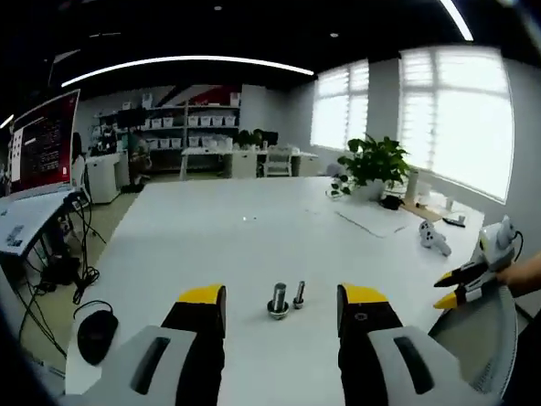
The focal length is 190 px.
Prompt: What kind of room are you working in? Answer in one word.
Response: Office

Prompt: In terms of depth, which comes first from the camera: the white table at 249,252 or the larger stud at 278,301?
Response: The larger stud

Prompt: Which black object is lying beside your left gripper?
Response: A computer mouse

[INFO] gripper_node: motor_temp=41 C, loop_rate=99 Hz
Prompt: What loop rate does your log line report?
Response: 99 Hz

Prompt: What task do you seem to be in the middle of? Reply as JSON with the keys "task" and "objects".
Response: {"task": "picking up or handling small metal parts", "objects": ["larger metal bolt-like part", "smaller metal bolt-like part"]}

